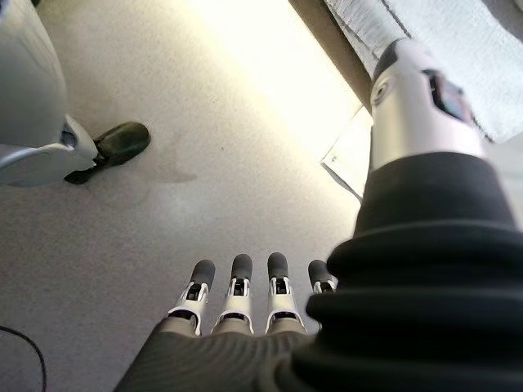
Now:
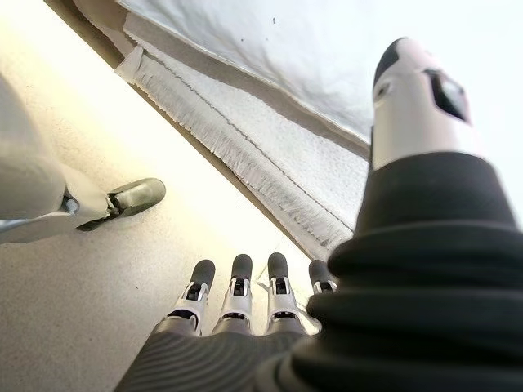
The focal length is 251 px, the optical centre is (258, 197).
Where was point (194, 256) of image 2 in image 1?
[269, 127]
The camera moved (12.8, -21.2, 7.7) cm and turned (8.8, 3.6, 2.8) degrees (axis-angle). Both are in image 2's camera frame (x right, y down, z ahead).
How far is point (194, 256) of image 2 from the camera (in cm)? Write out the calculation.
In image 1: (269, 127)
Lens distortion: small
Without the rotation = (269, 127) rotated by (-8.8, -3.6, -2.8) degrees = (251, 167)
Shift in y = 167 − 256 = -89 px
Pixels from centre = 167 − 197 = -30 px
Depth = (focal length × move down − pixels from centre × move ahead) ÷ shift = (251 × (-21.2) − (-30) × 7.7) ÷ (-89) = (-5321.2 − (-231)) ÷ (-89) = -5090.2 ÷ (-89) = 57.2 cm
